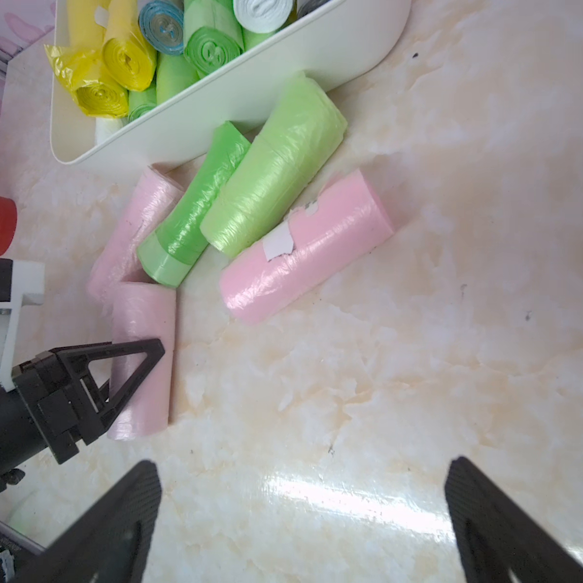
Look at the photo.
Moving sideways, through which edge could the blue roll at pixel (153, 23) leave the frame only after the longer trip: left or right?
Right.
If a rail moved the gripper sideways until it reached the blue roll at pixel (153, 23), would it carry the gripper right or left in the camera image?
Left.
